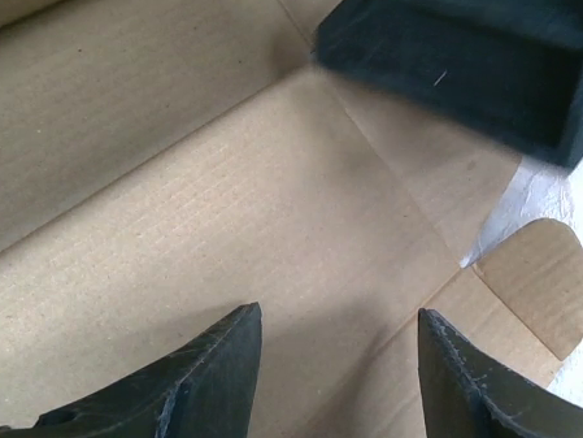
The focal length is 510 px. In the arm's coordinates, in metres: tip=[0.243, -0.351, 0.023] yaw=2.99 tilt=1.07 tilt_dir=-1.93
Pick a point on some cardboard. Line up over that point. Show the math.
Cardboard: at (130, 222)
Spot straight below the gripper: (323, 321)
Offset right in the image ≈ -0.059 m
Offset up in the image ≈ 0.027 m
Image right, in the arm's axes = (cos(yaw), sin(yaw)) = (cos(2.99), sin(2.99)) = (-0.989, 0.151)
Image up, in the arm's axes = (-sin(yaw), cos(yaw)) = (-0.151, -0.989)
Move = offset right × image right + offset up × image up = -0.059 × (-0.989, 0.151) + 0.027 × (-0.151, -0.989) = (0.054, -0.036) m
Goal = tip + move = (0.243, -0.351) + (0.054, -0.036) = (0.297, -0.387) m
Length of the move = √(0.054² + (-0.036)²) = 0.065 m
Lined up before moving (within 0.02 m)? 0.065 ≥ 0.02, so no
